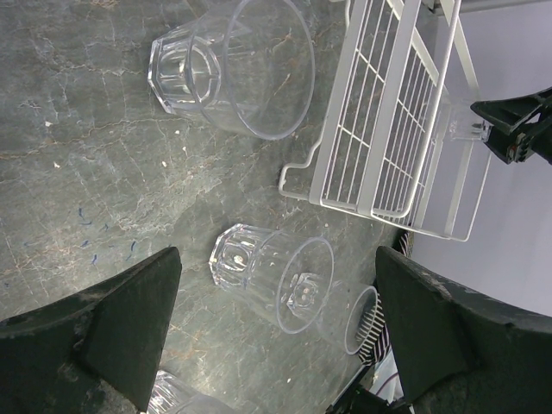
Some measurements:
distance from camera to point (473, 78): 532 mm
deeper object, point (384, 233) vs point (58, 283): Point (384, 233)
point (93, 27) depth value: 200 mm
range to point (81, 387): 74 mm
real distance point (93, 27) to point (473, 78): 545 mm
